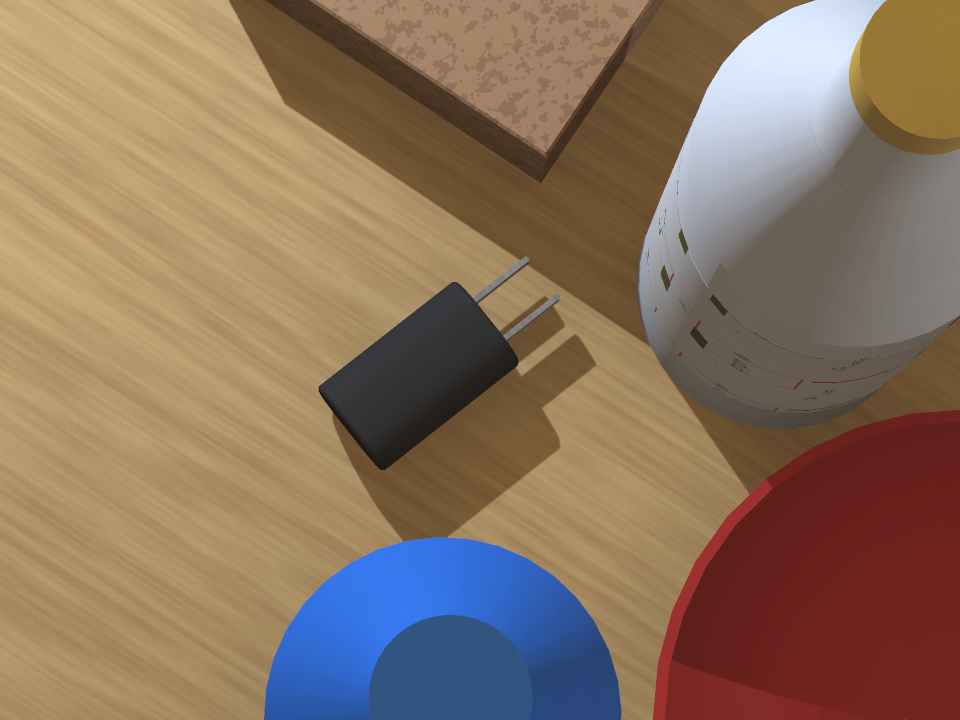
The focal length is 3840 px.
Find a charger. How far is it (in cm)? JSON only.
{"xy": [424, 371], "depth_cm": 98.9}
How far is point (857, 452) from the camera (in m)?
0.973
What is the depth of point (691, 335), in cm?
93.3
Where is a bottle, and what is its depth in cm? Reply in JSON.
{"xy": [812, 214], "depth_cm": 79.4}
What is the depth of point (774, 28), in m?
0.828
